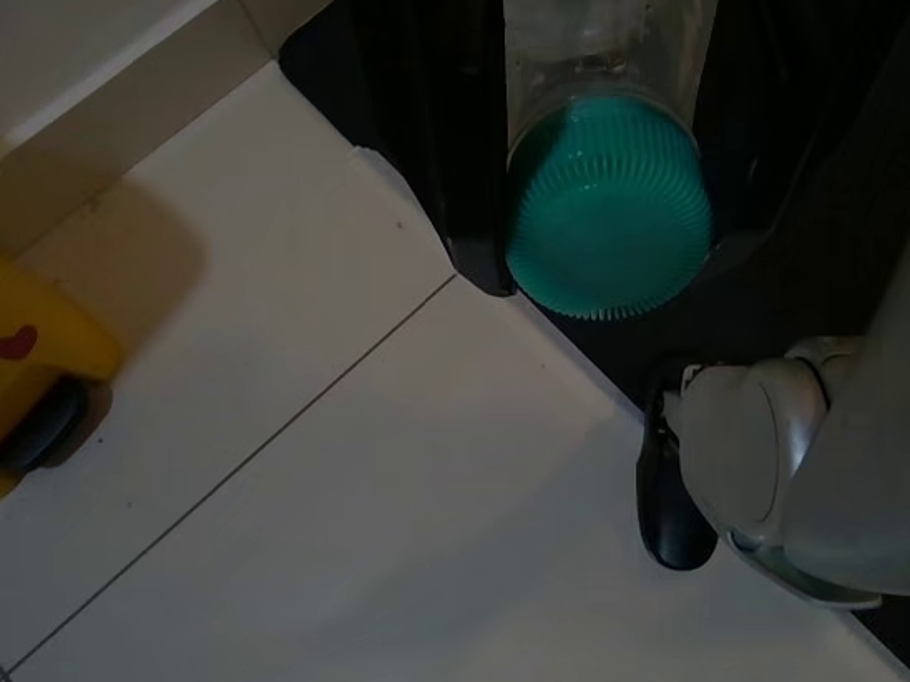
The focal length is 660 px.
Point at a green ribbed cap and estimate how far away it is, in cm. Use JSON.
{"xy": [610, 233], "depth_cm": 7.9}
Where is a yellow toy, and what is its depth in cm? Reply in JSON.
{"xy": [57, 352], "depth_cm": 54.2}
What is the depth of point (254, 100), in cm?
68.0
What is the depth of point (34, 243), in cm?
61.7
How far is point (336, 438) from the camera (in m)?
0.576
